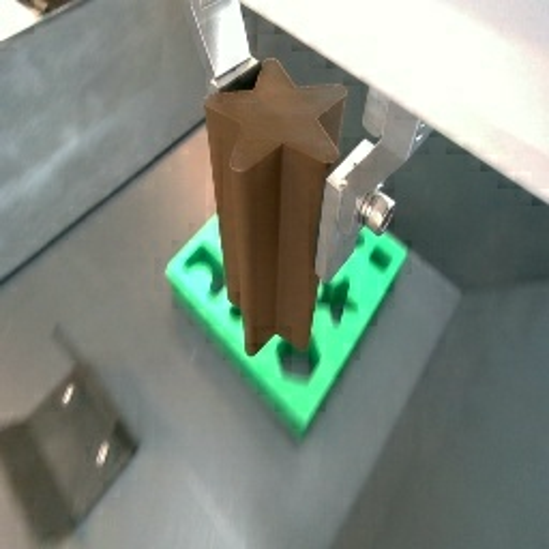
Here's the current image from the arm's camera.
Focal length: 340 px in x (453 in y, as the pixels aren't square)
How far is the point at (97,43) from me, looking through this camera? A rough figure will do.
About 54 cm.
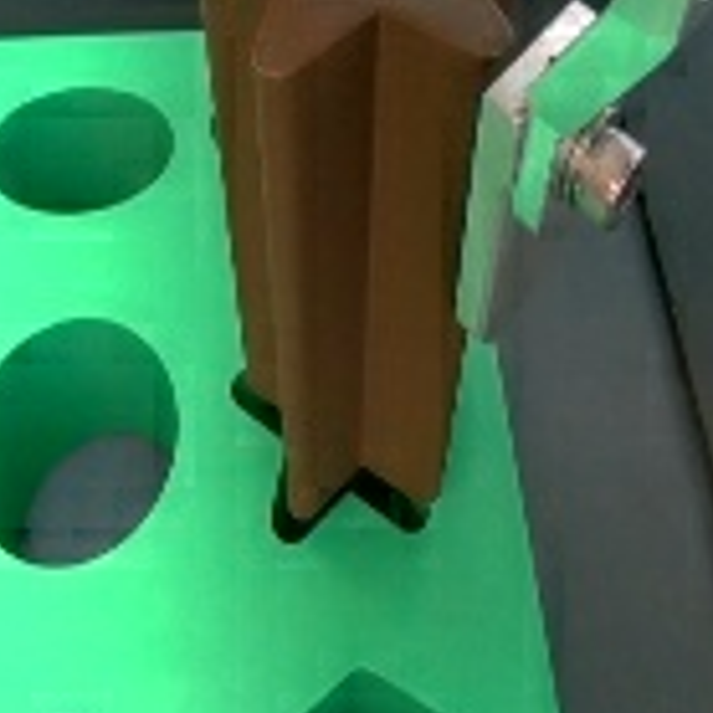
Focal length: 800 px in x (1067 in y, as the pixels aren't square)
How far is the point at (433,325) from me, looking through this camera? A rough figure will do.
About 14 cm.
